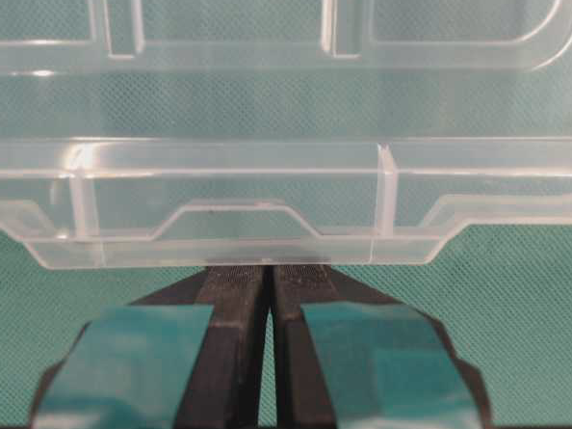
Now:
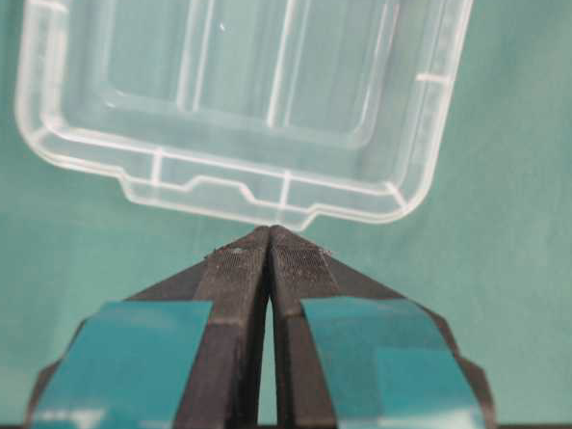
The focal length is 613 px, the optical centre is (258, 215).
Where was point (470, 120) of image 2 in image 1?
out of view
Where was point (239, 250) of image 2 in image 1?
moved
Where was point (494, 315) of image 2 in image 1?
out of view
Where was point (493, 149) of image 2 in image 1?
out of view
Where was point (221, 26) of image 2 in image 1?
out of view
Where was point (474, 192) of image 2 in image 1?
out of view
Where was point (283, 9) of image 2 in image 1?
out of view
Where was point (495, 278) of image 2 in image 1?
out of view
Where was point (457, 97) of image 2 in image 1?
out of view
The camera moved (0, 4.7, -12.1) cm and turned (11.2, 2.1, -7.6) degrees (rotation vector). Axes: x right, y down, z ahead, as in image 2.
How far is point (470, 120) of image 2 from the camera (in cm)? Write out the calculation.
Same point in image 1: out of view, so can't triangulate
Depth by eye ≈ 30.3 cm
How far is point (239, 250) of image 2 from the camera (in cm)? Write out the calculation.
Same point in image 1: it moved, so can't triangulate
Depth by eye ≈ 12.4 cm
